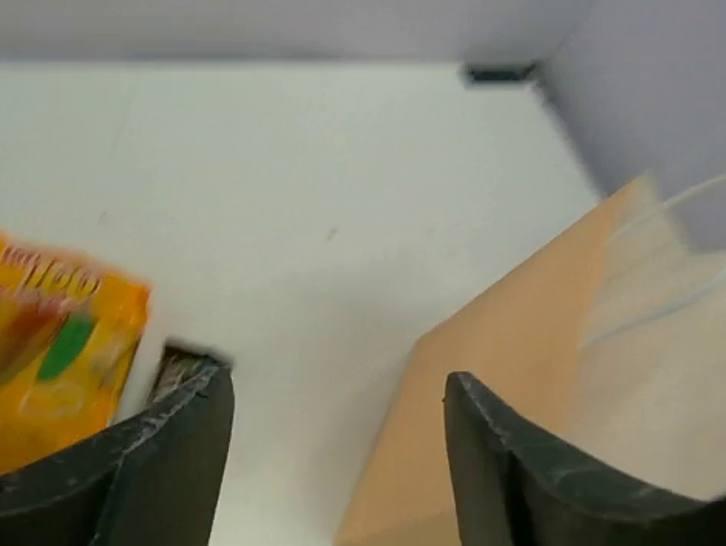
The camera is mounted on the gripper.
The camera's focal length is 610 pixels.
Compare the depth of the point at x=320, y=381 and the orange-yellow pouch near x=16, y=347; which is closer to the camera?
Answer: The orange-yellow pouch near x=16, y=347.
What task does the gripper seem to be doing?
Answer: It seems to be picking up packaged items and putting them in a bag.
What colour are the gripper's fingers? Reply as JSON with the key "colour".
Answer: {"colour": "black"}
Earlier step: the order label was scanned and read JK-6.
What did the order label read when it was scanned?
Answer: JK-6
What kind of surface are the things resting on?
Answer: They are on a plain, white, flat surface.
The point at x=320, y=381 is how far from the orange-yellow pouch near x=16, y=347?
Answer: 23.9 centimetres.
